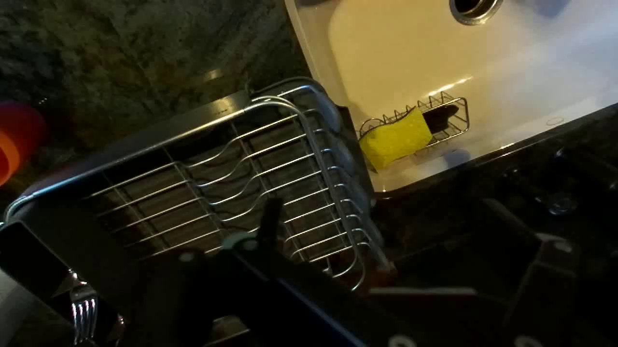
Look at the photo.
**Question:** Next: depth of the yellow sponge seen at (398,137) minus depth of the dark utensil holder seen at (91,236).
**Answer:** 17.4 cm

**Question:** Next: depth of the point at (325,226) minus depth of the fork seen at (84,308).
**Answer:** 14.7 cm

**Question:** Next: depth of the point at (571,102) minus depth of the point at (72,182).
**Answer:** 27.4 cm

**Question:** Next: depth of the point at (64,293) minus depth of the point at (165,292).
**Answer:** 31.2 cm

**Question:** Next: depth of the point at (338,251) minus depth of the point at (216,85).
**Answer:** 11.1 cm

**Question:** Estimate how far the point at (165,292) lies from the dark utensil holder seen at (91,236) in the physical scene.
**Answer:** 42.3 cm

**Question:** How far apart are the fork seen at (84,308) and the yellow sponge seen at (398,137) in real space, point to point?
**Answer:** 50.8 cm

